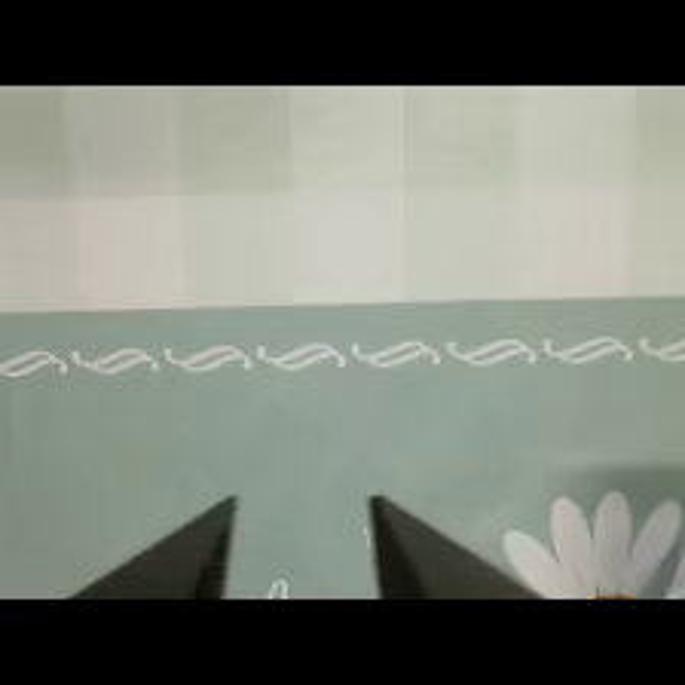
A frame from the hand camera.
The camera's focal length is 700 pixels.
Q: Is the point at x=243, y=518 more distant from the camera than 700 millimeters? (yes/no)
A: no
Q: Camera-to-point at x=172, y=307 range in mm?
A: I'd estimate 277 millimeters.
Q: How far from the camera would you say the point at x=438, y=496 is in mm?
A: Maybe 288 millimeters.
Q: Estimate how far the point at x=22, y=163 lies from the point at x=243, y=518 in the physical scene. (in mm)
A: Estimated: 163 millimeters.
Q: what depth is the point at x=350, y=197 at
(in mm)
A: Somewhere near 267 millimeters.
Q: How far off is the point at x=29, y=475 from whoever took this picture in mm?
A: 289 millimeters from the camera.
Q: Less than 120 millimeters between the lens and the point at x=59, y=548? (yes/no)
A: no
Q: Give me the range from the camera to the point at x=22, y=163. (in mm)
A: Estimated at 266 millimeters.
